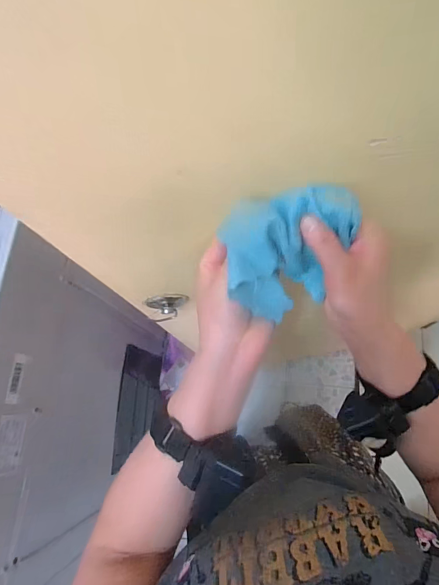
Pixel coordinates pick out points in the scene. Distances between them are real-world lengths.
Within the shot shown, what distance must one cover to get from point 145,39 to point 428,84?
57.6 cm

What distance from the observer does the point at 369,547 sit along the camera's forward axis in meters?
0.204

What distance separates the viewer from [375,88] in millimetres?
757

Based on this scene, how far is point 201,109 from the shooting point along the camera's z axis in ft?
2.320

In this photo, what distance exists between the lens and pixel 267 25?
0.764 m

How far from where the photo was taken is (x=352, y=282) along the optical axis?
23.8cm

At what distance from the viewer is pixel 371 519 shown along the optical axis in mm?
224

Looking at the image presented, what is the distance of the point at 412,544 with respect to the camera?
20.0 centimetres

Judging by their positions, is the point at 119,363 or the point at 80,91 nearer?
the point at 80,91

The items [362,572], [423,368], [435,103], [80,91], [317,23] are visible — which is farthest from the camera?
[317,23]

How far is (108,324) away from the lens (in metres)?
0.869

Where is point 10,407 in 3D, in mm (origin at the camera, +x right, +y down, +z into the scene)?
(-303, 174, 554)

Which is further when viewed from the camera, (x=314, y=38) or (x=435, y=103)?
(x=314, y=38)

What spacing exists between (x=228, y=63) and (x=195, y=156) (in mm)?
226

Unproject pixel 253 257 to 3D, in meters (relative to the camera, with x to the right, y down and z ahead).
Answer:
(0.027, -0.024, 0.251)

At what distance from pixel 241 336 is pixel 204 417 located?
72 millimetres

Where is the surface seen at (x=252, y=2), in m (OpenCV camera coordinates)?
(0.078, -0.604, 0.759)

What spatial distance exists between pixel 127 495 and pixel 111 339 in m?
0.628

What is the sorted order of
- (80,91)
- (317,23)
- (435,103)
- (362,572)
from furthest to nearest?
(317,23) → (435,103) → (80,91) → (362,572)

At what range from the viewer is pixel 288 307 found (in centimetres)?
27.4

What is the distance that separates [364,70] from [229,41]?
0.300 m

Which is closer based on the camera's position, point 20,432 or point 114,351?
point 20,432
